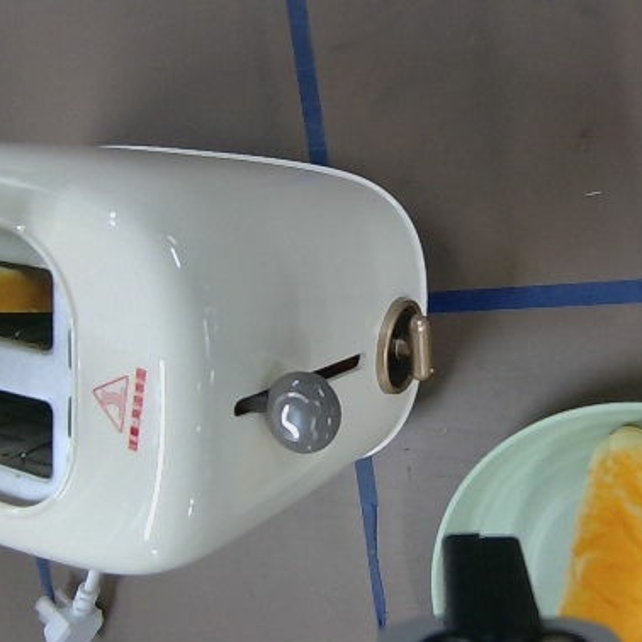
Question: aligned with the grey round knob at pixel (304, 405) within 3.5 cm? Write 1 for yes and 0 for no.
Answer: 0

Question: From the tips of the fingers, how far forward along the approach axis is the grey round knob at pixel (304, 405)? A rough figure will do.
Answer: Approx. 8 cm

